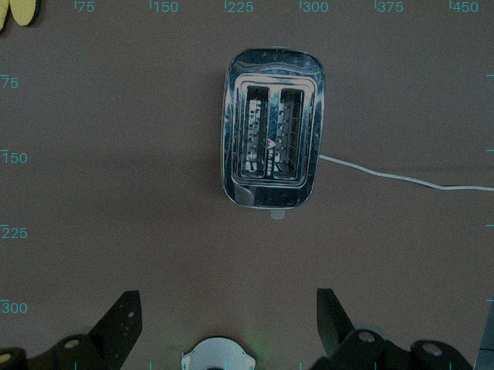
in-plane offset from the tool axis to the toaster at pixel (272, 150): right 5 centimeters / up 8 centimeters
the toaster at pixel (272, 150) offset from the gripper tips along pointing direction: 32 centimeters
